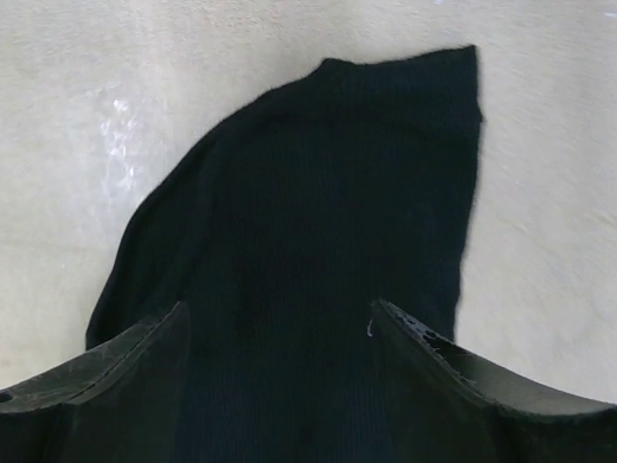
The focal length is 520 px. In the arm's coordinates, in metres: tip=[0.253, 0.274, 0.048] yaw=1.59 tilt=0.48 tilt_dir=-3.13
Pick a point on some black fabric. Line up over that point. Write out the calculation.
Black fabric: at (304, 219)
Going straight down, the gripper lands at: (279, 256)
Offset right in the picture ≈ 0.009 m
Offset up in the picture ≈ 0.014 m
Picture right, in the arm's axes = (cos(yaw), sin(yaw)) = (cos(1.59), sin(1.59)) = (-0.019, 1.000)
Picture up, in the arm's axes = (-sin(yaw), cos(yaw)) = (-1.000, -0.019)
Move = offset right × picture right + offset up × picture up = 0.009 × (-0.019, 1.000) + 0.014 × (-1.000, -0.019) = (-0.014, 0.009) m
Target = tip + move = (0.253, 0.274) + (-0.014, 0.009) = (0.239, 0.283) m
Distance to move = √((-0.014)² + 0.009²) = 0.017 m
Lined up before moving (within 0.02 m)? 0.017 < 0.02, so yes
